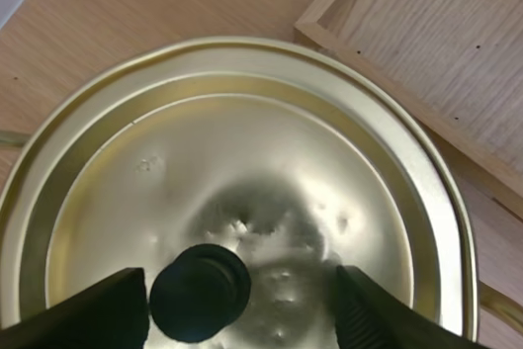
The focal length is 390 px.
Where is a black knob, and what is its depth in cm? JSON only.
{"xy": [199, 296], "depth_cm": 10.5}
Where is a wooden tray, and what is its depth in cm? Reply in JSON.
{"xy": [476, 37], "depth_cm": 19.4}
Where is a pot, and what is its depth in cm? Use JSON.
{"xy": [249, 145], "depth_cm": 13.7}
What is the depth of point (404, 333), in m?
0.07
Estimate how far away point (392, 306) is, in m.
0.09
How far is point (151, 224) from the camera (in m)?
0.14
